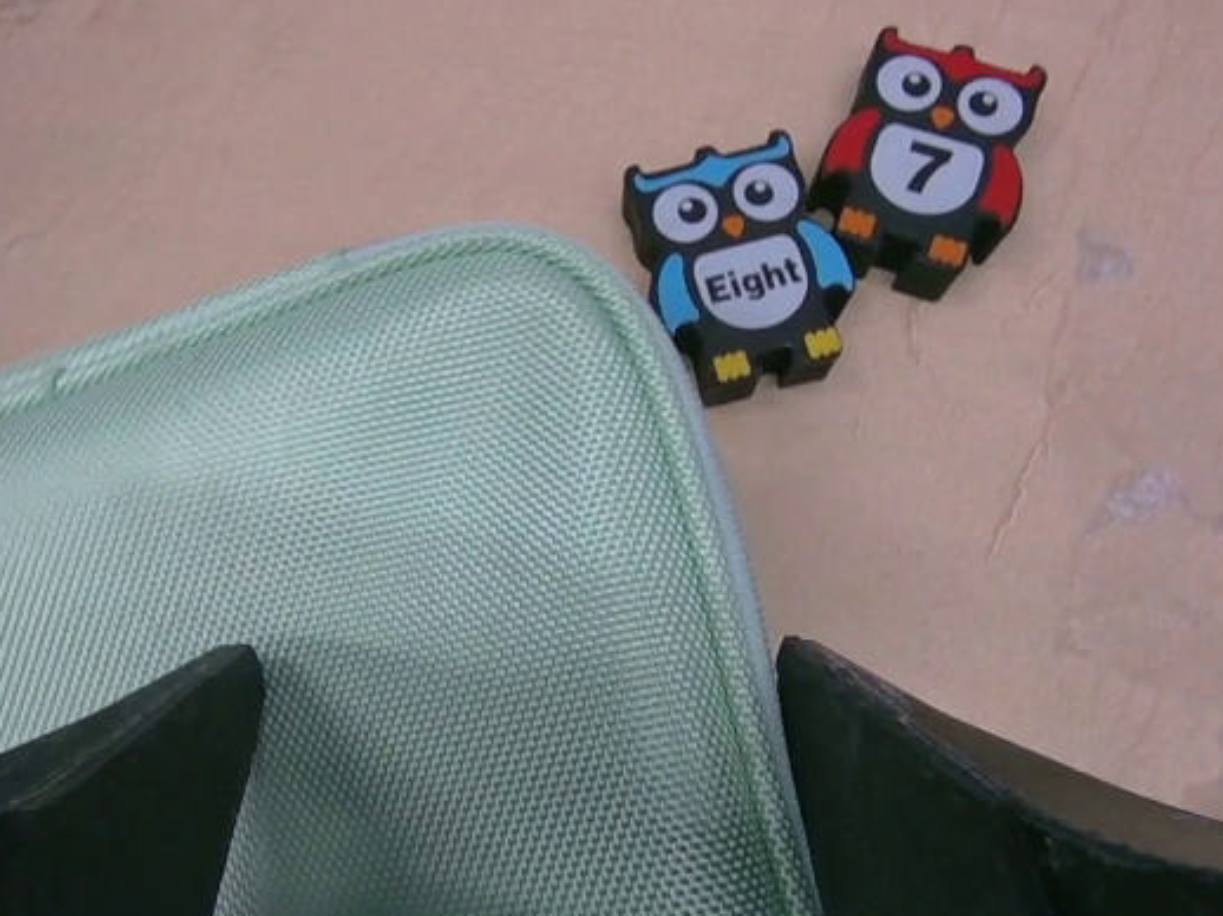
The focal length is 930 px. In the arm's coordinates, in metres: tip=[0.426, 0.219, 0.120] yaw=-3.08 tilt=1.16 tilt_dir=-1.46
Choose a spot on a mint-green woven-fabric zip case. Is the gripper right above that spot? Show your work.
Mint-green woven-fabric zip case: pixel (409, 466)
Spot straight below the gripper: (510, 662)
Gap right in the picture ≈ -0.016 m
Gap up in the picture ≈ 0.032 m
Picture right, in the arm's axes = (cos(yaw), sin(yaw)) = (cos(-3.08), sin(-3.08)) = (-0.998, -0.062)
Picture up, in the arm's axes = (-sin(yaw), cos(yaw)) = (0.062, -0.998)
Move = gap right × picture right + gap up × picture up = -0.016 × (-0.998, -0.062) + 0.032 × (0.062, -0.998) = (0.018, -0.031) m
Goal = tip + move = (0.426, 0.219) + (0.018, -0.031) = (0.444, 0.188) m
Distance to move = √(0.018² + (-0.031)²) = 0.036 m
Lined up (within 0.02 m)? 0.036 ≥ 0.02, so no
